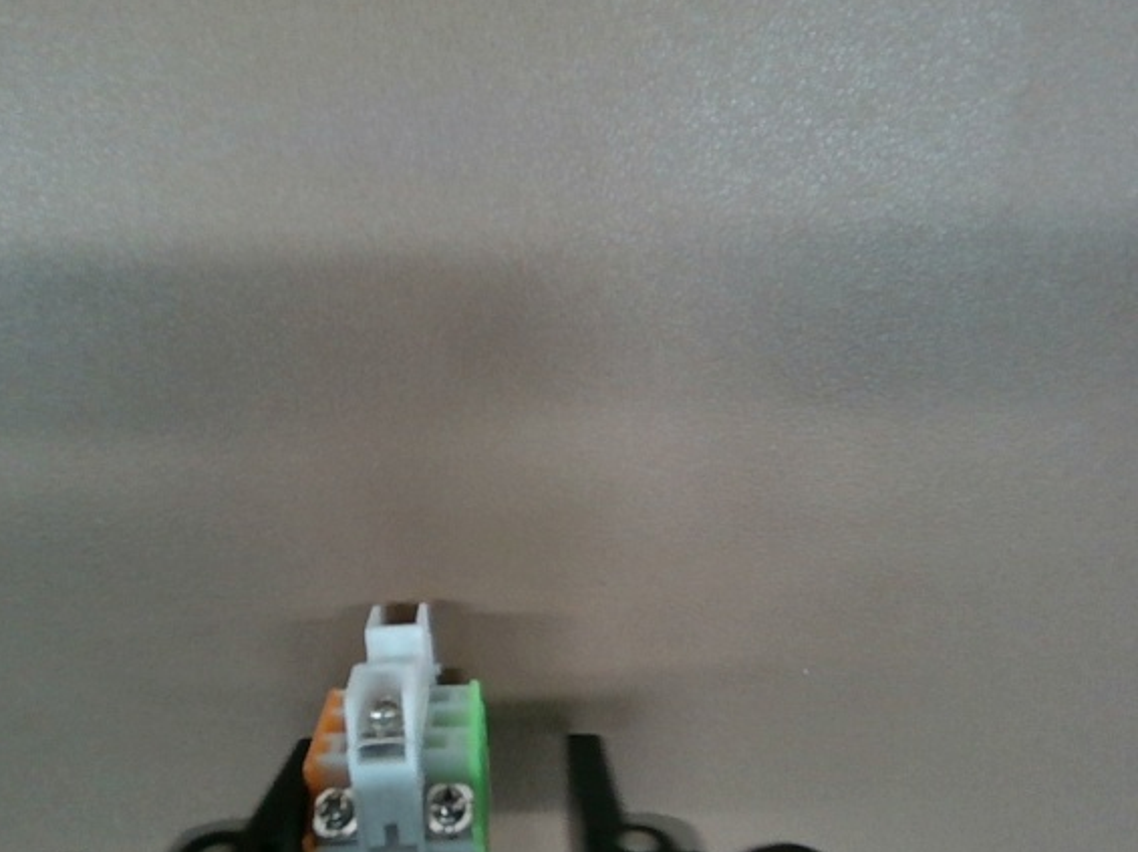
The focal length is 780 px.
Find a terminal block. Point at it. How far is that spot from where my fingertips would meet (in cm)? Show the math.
Where the fingertips would meet: at (450, 779), depth ≈ 16.4 cm
Terminal block: at (397, 762), depth ≈ 12.3 cm
Ahead = object depth − fingertip depth = 12.3 − 16.4 = -4.1 cm
Right of the fingertips ≈ -0.6 cm
Down from the fingertips ≈ -1.8 cm
Total distance = √(ahead² + right² + down²) = √((-4.1)² + (-0.6)² + (-1.8)²) = 4.5 cm
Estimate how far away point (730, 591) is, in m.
0.15
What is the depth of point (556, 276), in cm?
13.3
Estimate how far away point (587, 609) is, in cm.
15.2
